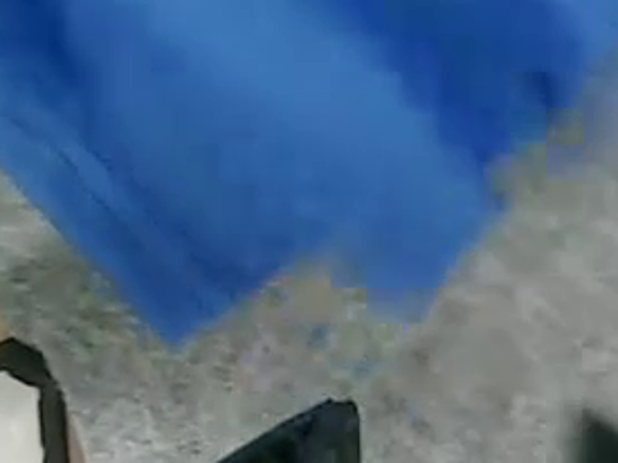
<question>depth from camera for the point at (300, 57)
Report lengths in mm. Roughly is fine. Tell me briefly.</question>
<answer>Maybe 203 mm.</answer>
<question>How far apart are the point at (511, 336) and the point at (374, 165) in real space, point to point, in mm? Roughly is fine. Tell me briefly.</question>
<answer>My estimate is 54 mm.</answer>
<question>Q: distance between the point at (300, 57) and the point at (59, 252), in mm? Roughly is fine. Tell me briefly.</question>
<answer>Just about 70 mm.</answer>
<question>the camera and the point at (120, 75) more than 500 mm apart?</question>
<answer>No</answer>
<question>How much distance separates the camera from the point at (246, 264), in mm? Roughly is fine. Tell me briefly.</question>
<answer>Close to 223 mm.</answer>
